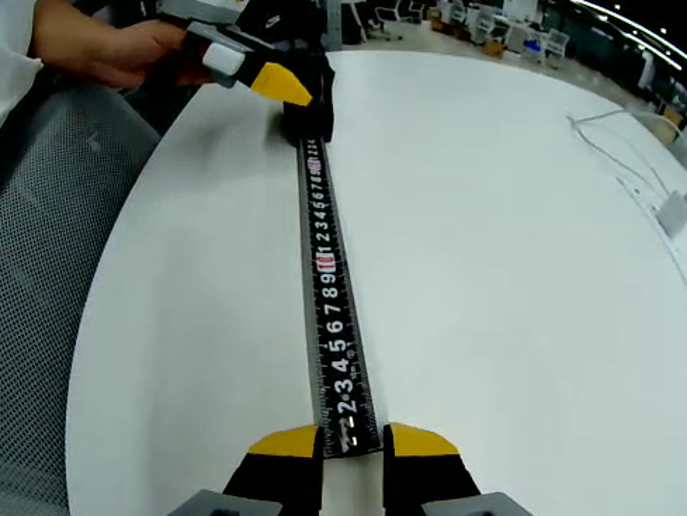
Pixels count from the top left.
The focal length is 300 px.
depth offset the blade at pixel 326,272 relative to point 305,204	-4 centimetres
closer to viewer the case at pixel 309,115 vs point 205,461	point 205,461
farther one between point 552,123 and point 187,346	point 552,123
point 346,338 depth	13 centimetres
